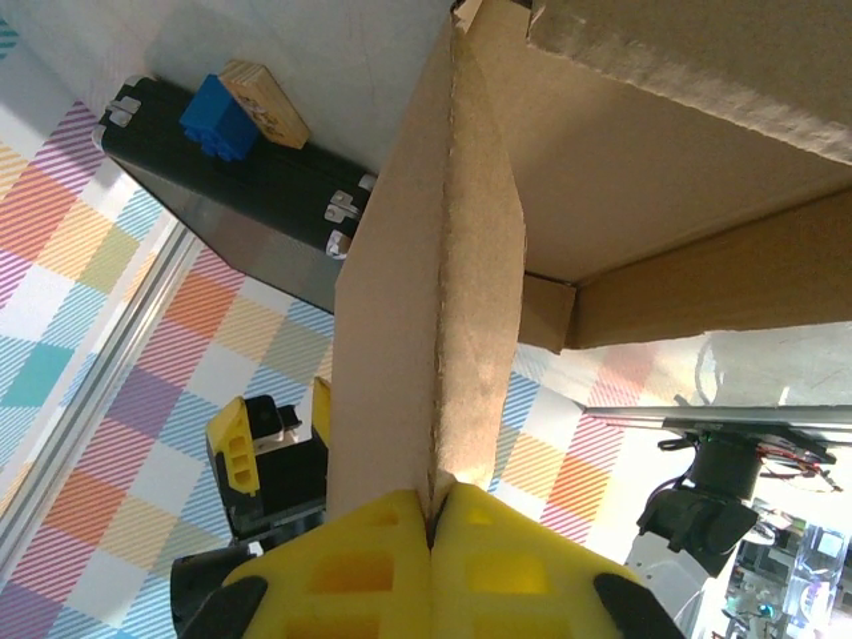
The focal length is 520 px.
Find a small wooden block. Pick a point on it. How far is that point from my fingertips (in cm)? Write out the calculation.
Where the fingertips would meet: pixel (428, 518), depth ≈ 9.3 cm
Small wooden block: pixel (264, 104), depth ≈ 31.1 cm
Forward = object depth − fingertip depth = 31.1 − 9.3 = 21.8 cm
Right of the fingertips ≈ -9.4 cm
Down from the fingertips ≈ -16.5 cm
Distance = √(forward² + right² + down²) = √(21.8² + (-9.4)² + (-16.5)²) = 28.9 cm
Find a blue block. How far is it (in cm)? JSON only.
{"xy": [220, 117], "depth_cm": 32.1}
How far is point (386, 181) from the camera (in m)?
0.122
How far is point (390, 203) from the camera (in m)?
0.118
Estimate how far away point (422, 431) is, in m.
0.087
